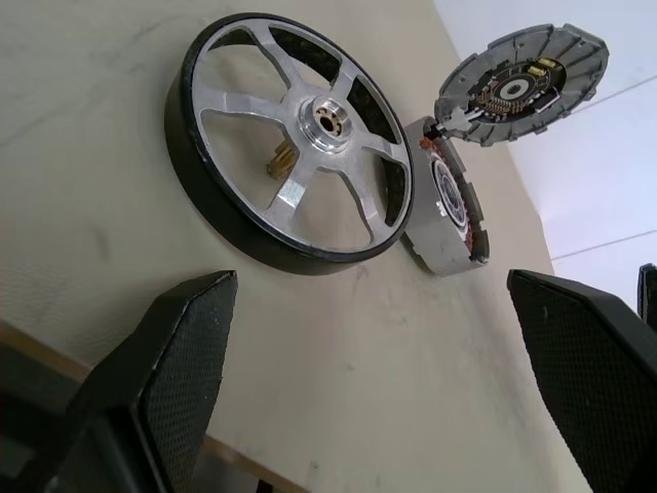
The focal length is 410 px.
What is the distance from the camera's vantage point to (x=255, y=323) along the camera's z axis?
0.112 meters

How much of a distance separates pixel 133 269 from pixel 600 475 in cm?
9.8

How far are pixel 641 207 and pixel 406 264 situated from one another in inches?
32.87

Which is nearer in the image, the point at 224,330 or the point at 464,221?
the point at 224,330

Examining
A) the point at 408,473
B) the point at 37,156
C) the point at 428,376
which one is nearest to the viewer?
the point at 37,156

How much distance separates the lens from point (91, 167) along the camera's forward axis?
0.090m

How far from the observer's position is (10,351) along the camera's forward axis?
68mm

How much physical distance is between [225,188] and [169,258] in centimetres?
2.2

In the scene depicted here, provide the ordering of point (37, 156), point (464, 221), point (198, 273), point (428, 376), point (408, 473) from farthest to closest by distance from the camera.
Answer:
point (464, 221) → point (428, 376) → point (408, 473) → point (198, 273) → point (37, 156)

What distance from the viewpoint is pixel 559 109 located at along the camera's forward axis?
24.7 centimetres

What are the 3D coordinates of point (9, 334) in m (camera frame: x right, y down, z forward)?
(-0.055, 0.015, 0.068)

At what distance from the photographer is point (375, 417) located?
0.487 feet

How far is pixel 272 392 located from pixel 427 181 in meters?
0.133

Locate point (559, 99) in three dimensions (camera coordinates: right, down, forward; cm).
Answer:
(13.6, -8.9, 23.9)

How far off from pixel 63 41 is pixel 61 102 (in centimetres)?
1.7

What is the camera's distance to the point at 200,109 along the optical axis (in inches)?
4.06

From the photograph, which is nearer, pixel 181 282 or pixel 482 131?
pixel 181 282

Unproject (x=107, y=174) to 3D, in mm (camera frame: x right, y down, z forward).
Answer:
(-51, -17, 92)

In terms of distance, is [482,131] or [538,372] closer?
[538,372]

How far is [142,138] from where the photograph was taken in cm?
10.3

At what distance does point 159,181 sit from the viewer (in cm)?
10.3

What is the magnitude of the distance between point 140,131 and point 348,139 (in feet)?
0.194

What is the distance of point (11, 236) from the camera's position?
73 millimetres
